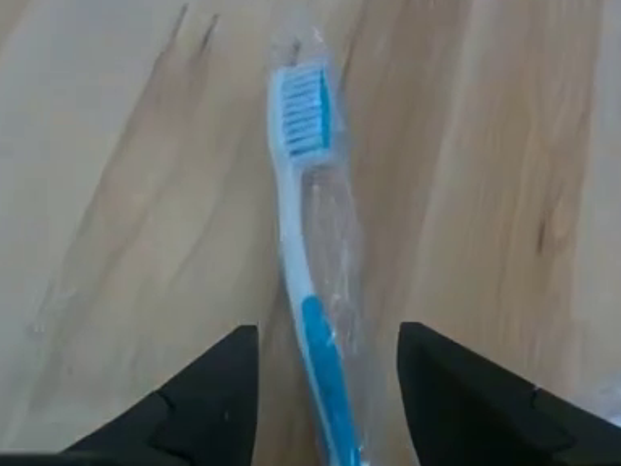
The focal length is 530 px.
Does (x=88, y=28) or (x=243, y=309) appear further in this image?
(x=88, y=28)

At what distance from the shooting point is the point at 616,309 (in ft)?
0.480

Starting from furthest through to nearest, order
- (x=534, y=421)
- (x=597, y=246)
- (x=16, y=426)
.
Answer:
(x=597, y=246) > (x=16, y=426) > (x=534, y=421)

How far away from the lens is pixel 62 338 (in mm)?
123

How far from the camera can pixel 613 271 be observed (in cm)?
15.1

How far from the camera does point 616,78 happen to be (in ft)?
0.578

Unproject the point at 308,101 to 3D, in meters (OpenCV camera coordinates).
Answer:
(-0.001, -0.037, 0.151)

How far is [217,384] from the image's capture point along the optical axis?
7.4 cm

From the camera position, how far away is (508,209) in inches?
6.02

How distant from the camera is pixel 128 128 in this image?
0.477 ft

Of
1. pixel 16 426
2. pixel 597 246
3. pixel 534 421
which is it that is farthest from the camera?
pixel 597 246

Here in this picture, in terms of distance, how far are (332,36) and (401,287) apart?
0.082 m

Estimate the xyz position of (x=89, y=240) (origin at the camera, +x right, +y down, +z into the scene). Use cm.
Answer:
(-5.7, 0.2, 13.3)

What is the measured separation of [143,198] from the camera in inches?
5.46

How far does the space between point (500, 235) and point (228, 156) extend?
7.9cm

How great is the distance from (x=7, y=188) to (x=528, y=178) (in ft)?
0.479

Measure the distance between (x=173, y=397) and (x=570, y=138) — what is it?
0.146 m

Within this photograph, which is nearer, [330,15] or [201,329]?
[201,329]

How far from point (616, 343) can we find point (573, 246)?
0.028 metres

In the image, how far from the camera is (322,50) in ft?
0.539

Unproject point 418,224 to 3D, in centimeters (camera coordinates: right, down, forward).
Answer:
(3.0, -0.2, 14.7)

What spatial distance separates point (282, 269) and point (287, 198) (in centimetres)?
1.9

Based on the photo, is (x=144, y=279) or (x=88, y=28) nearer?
(x=144, y=279)
